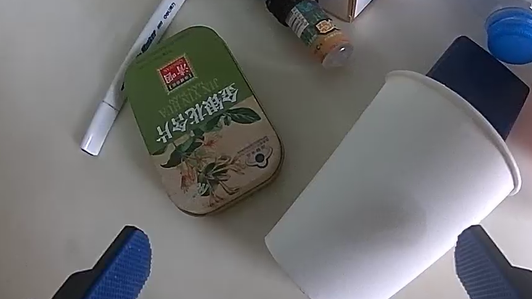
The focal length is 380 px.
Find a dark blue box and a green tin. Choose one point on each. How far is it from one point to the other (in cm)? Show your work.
Dark blue box: pixel (481, 86), depth: about 17.7 cm
Green tin: pixel (198, 122), depth: about 17.4 cm
Difference across the image: about 14.2 cm
Depth difference = 17.7 - 17.4 = 0.3 cm
Total distance = sqrt(difference across the image^2 + depth difference^2) = sqrt(14.2^2 + 0.3^2) = 14.2 cm
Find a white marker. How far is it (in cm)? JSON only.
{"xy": [108, 117], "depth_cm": 19.5}
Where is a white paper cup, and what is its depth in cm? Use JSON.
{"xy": [395, 196], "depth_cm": 13.0}
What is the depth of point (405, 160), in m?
0.13
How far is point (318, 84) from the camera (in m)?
0.20
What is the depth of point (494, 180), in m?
0.12
